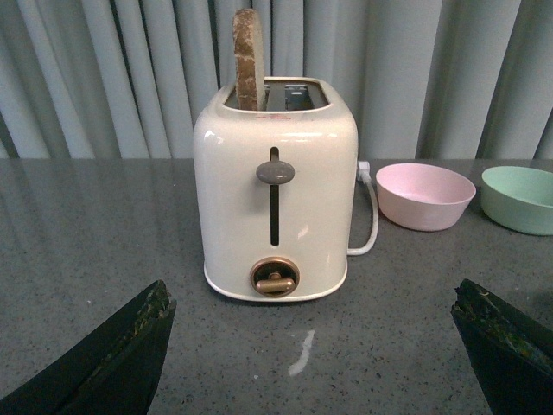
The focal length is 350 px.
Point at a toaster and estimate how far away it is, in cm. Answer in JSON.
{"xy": [275, 168], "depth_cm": 21.1}
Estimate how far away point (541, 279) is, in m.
0.340
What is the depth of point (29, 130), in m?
0.590
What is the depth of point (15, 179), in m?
0.536
